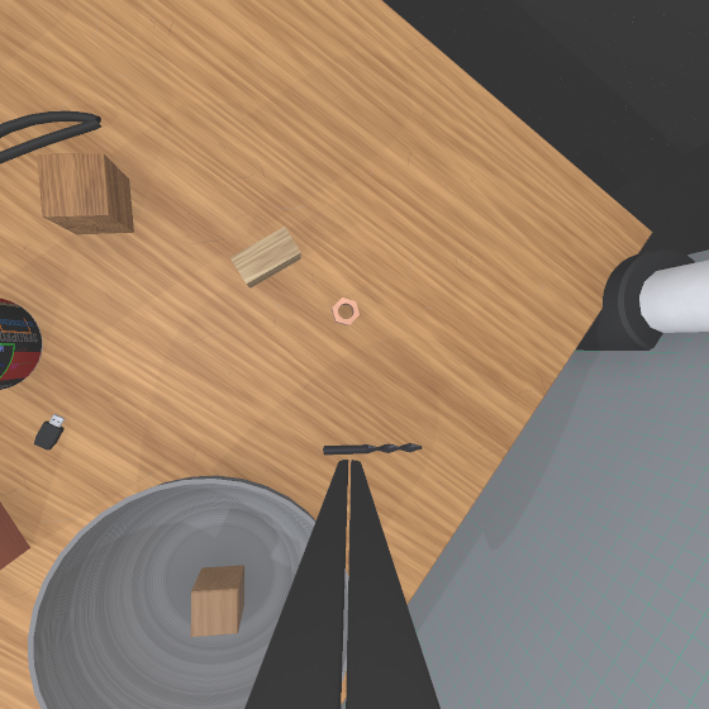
> What's the depth of the surface at (255, 412) in this frame?
A: 309 millimetres
B: 195 millimetres
A
> Tell me how far into the scene the nut at (351, 305) sits, measured from the camera.
A: 308 millimetres
B: 161 millimetres
A
> I'd like the distance from the camera to the surface at (125, 79).
A: 293 millimetres
B: 547 millimetres
A
